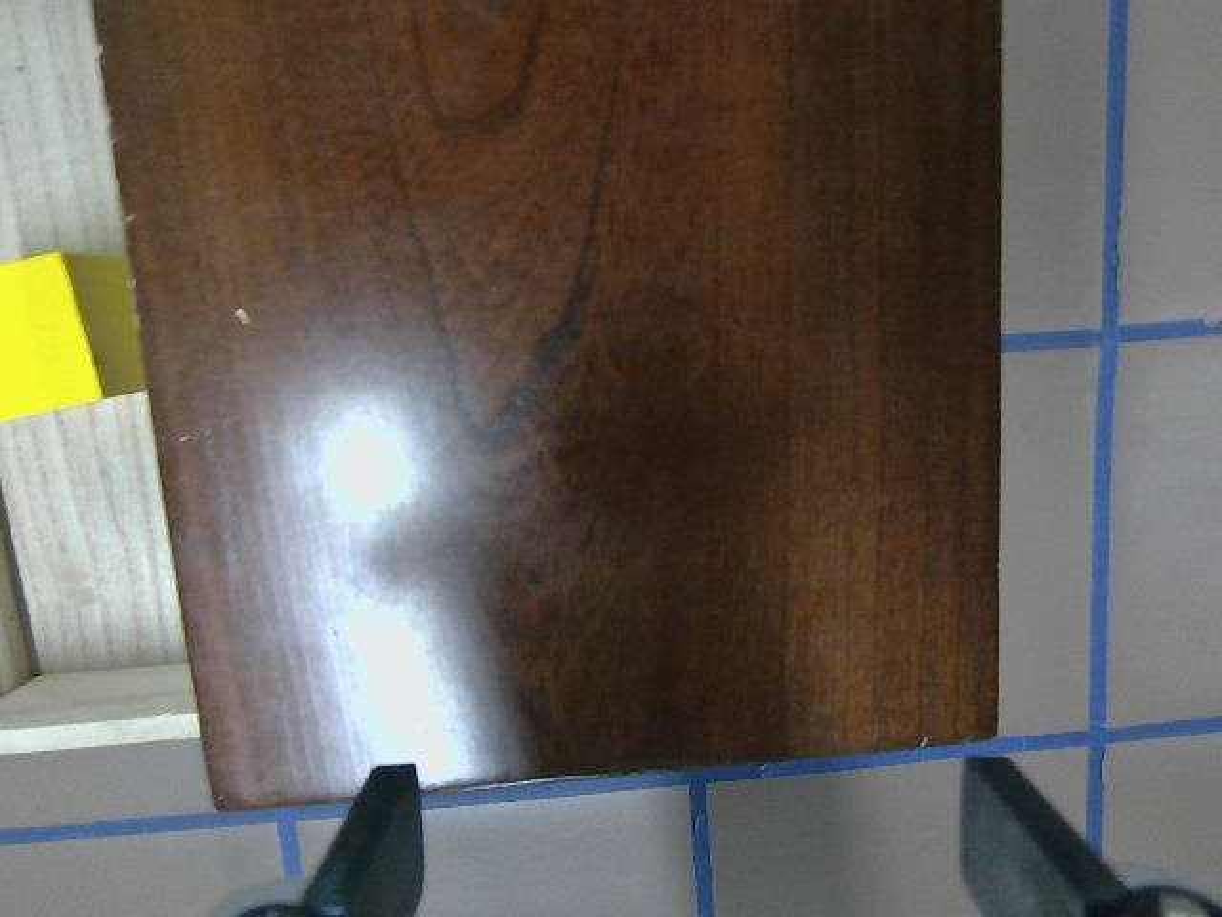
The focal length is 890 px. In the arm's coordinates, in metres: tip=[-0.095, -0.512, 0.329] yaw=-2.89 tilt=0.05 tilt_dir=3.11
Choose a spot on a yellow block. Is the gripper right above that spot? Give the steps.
Yellow block: pixel (69, 344)
Going straight down, the gripper lands at: (639, 594)
Offset right in the image ≈ -0.188 m
Offset up in the image ≈ 0.082 m
Image right, in the arm's axes = (cos(yaw), sin(yaw)) = (cos(-2.89), sin(-2.89)) = (-0.969, -0.249)
Image up, in the arm's axes = (-sin(yaw), cos(yaw)) = (0.249, -0.969)
Move = offset right × image right + offset up × image up = -0.188 × (-0.969, -0.249) + 0.082 × (0.249, -0.969) = (0.203, -0.033) m
Goal = tip + move = (-0.095, -0.512) + (0.203, -0.033) = (0.108, -0.545) m
Length of the move = √(0.203² + (-0.033)²) = 0.206 m
Lined up (within 0.02 m)? 0.206 ≥ 0.02, so no
